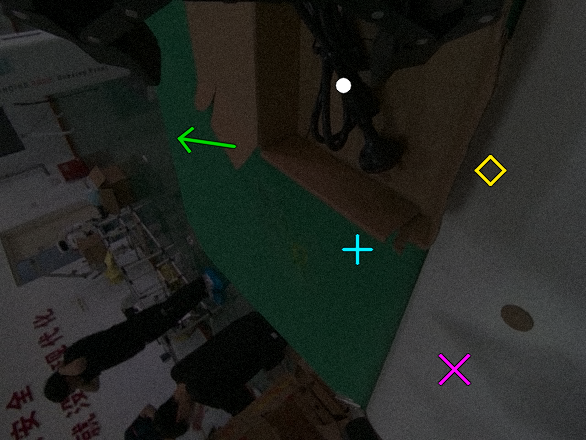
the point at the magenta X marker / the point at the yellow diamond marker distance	24.3 cm
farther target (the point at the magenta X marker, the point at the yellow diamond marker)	the point at the magenta X marker
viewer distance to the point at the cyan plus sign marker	42.7 cm
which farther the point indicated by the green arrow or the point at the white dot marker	the point indicated by the green arrow
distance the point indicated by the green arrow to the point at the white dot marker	50.0 cm
